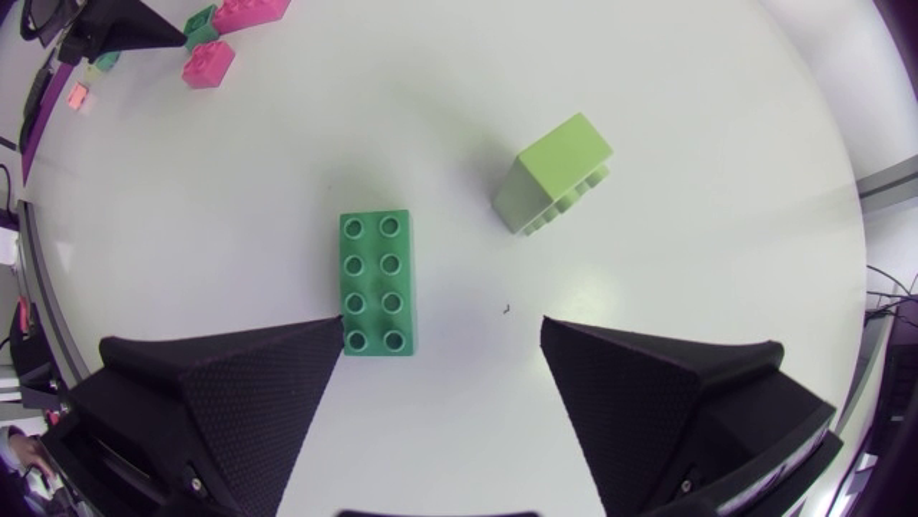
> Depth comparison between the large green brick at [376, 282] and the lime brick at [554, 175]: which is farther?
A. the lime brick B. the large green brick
B
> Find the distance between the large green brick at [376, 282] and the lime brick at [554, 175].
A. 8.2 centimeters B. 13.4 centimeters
A
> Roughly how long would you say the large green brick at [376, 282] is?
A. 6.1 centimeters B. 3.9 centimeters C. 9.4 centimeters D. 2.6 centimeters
A
